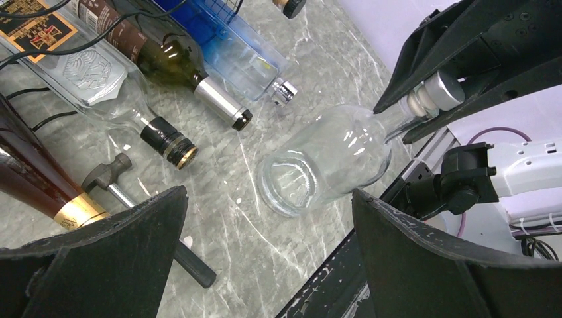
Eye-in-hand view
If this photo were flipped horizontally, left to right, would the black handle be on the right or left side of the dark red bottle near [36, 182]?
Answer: Left
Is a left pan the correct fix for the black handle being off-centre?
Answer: Yes
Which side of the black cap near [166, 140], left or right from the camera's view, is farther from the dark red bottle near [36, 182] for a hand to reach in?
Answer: Right
